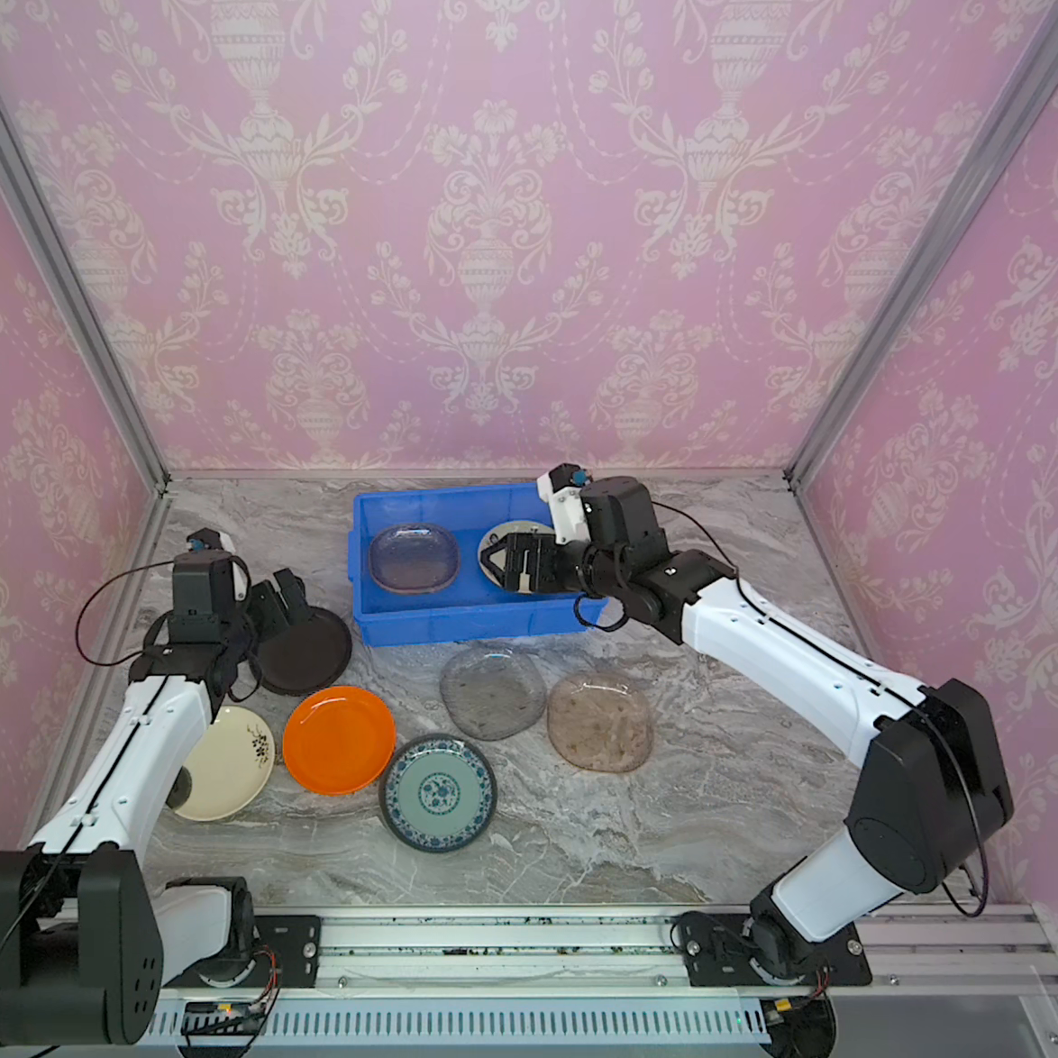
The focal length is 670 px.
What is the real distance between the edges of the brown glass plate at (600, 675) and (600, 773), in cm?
13.7
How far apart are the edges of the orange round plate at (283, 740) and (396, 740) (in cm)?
15.3
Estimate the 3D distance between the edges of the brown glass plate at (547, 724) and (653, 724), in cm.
14.7
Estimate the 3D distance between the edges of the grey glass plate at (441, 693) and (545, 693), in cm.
14.9
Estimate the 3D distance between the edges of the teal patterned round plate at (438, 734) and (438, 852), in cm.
14.4
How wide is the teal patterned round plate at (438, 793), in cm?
14.9
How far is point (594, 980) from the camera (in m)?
0.74
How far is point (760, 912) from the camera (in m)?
0.68
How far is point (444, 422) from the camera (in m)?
1.18
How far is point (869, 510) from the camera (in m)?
1.08
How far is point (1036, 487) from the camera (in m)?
0.78
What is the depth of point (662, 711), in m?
0.94
